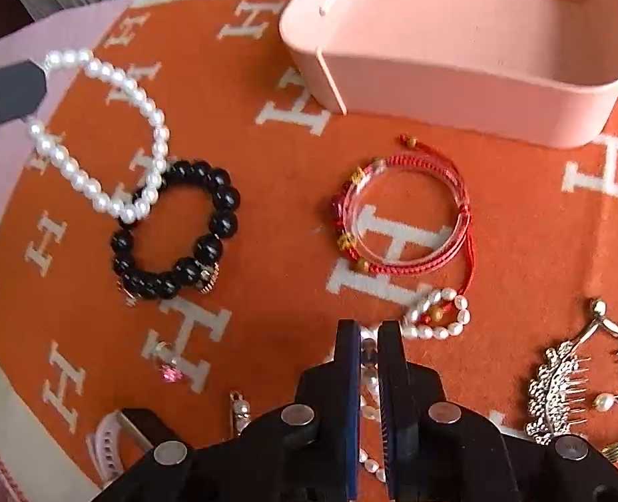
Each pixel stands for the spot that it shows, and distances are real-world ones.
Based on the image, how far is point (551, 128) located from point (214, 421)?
21.1 centimetres

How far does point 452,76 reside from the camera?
15.4 cm

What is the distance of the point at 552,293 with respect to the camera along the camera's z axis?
14.9cm

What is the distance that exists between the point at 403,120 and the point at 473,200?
0.192 feet

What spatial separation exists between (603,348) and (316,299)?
0.130 m

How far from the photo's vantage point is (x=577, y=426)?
0.126 meters

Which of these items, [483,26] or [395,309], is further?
[483,26]

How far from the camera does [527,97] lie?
0.144 metres

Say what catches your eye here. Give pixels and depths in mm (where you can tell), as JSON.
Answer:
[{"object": "pin", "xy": [236, 407], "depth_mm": 178}, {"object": "pink-stone ring", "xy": [166, 366]}, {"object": "silver hair comb", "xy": [606, 384], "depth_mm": 128}, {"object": "empty pink tray", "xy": [480, 77], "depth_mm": 147}, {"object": "beaded pearl chain", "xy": [370, 417]}, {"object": "small pearl ring-loop", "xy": [437, 310]}]

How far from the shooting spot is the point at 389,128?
203 millimetres

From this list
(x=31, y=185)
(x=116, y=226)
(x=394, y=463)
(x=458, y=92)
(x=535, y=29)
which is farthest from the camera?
(x=31, y=185)

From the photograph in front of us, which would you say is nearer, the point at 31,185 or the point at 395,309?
the point at 395,309

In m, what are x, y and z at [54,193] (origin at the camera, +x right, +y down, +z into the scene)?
(-0.220, -0.046, 0.298)

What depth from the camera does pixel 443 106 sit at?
17.7cm

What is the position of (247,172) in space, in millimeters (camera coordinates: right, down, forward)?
(-35, -43, 225)

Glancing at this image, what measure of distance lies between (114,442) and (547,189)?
264 mm

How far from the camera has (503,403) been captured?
5.62 inches

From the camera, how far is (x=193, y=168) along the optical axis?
22.6 cm
